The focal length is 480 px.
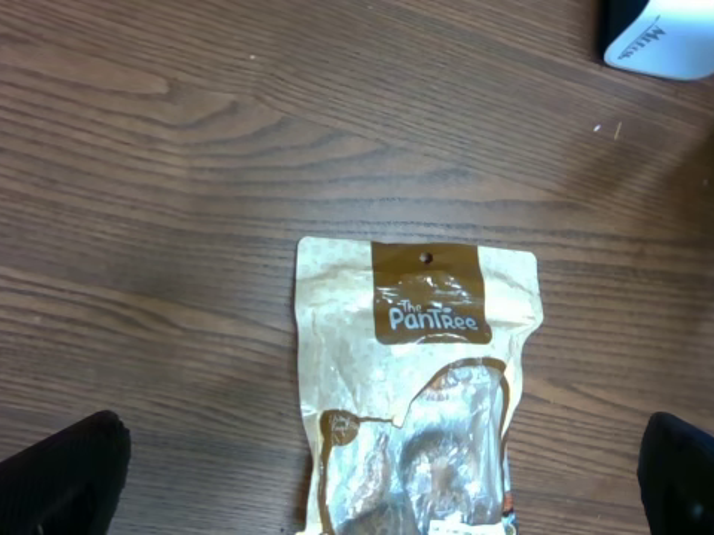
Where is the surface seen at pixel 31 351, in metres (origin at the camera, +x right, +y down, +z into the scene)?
(-0.172, 0.045, 0.261)

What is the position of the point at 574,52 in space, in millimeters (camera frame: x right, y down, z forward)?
(152, -150, 328)

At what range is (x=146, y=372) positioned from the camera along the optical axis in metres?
0.271

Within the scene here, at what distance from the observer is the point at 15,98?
0.265m

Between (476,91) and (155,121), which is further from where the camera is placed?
(476,91)

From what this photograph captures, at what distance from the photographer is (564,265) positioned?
320 millimetres

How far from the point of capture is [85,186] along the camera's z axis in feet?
0.884

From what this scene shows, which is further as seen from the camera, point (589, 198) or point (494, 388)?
point (589, 198)

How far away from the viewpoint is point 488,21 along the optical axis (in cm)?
31.8

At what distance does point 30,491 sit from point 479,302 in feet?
0.855

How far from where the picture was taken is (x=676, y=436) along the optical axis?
74 millimetres

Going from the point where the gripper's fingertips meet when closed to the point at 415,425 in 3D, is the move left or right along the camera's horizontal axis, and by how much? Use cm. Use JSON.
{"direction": "right", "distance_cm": 3.0}

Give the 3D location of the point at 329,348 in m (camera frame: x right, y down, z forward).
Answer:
(-0.015, 0.045, 0.270)

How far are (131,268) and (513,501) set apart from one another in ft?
0.902

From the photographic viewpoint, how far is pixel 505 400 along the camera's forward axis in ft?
0.990

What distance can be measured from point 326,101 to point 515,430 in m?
0.241

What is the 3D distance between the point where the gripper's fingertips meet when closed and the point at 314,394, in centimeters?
19.1

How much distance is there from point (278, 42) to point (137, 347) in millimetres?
195

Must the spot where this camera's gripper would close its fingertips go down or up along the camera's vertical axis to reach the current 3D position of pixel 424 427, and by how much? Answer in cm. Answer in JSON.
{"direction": "down", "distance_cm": 5.7}

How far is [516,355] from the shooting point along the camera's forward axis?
30.3 cm

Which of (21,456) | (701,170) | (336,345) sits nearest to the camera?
(21,456)

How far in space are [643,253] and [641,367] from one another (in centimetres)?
8.1

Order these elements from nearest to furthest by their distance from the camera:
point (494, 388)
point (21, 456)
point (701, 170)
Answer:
point (21, 456)
point (494, 388)
point (701, 170)

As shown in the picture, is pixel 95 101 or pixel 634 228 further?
pixel 634 228

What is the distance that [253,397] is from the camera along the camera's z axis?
0.920ft

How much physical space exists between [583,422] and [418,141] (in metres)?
0.217

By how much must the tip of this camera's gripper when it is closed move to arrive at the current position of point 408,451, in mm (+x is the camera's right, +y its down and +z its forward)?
(26, 71, 179)
